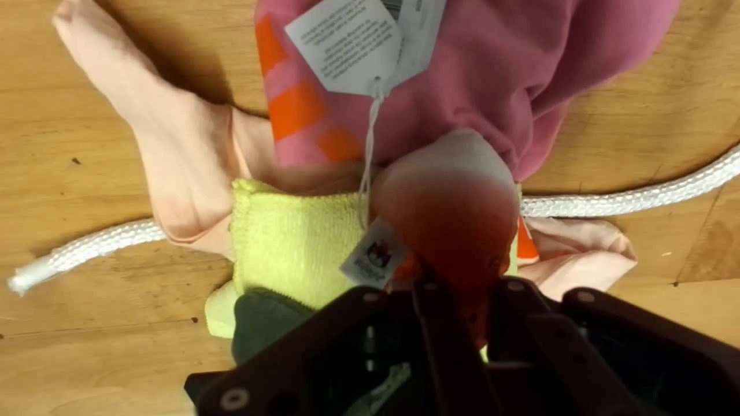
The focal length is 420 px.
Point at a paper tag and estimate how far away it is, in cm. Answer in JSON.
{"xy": [376, 257], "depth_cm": 14.9}
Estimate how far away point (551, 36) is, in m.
0.160
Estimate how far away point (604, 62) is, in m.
0.175
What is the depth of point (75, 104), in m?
0.222
